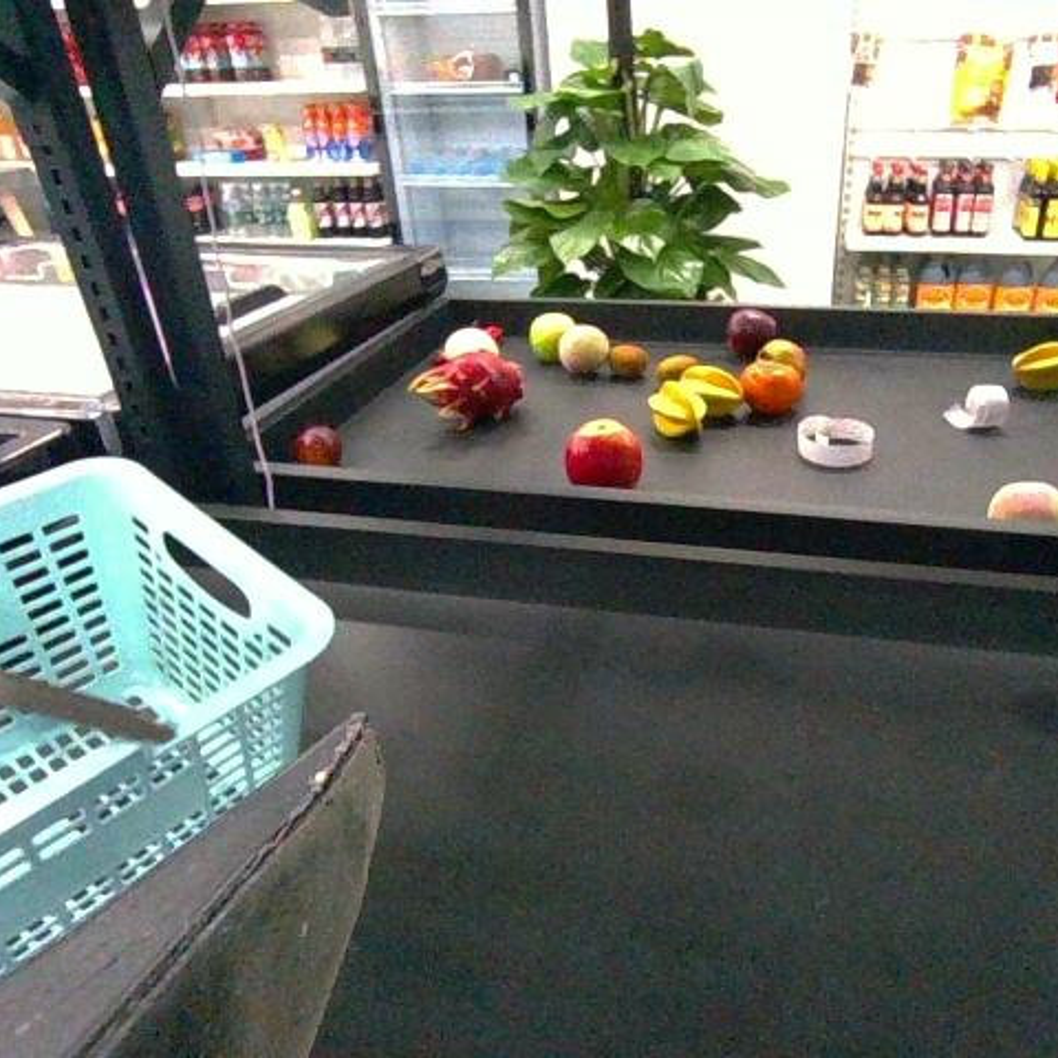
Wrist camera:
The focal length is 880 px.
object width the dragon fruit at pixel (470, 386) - 0.1 m.
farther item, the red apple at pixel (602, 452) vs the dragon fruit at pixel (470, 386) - The dragon fruit.
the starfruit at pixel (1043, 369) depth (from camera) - 1.3 m.
